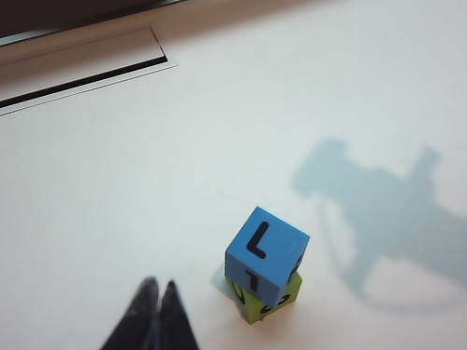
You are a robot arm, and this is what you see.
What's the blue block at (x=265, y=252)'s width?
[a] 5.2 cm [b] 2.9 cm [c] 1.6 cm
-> [a]
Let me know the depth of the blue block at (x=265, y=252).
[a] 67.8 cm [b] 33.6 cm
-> [b]
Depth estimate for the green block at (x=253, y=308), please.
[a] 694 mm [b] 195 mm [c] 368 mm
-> [c]
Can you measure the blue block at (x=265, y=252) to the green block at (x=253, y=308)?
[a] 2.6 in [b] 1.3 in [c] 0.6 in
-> [a]
